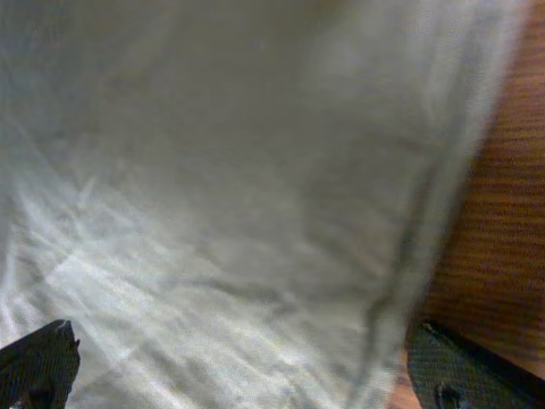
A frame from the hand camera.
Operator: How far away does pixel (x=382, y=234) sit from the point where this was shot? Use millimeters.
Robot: 102 mm.
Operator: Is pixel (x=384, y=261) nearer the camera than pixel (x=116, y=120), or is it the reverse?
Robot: Pixel (x=384, y=261).
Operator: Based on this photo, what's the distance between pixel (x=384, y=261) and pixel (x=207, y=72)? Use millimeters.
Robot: 81 mm.
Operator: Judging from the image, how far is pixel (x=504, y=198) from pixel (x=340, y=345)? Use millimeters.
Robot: 62 mm.
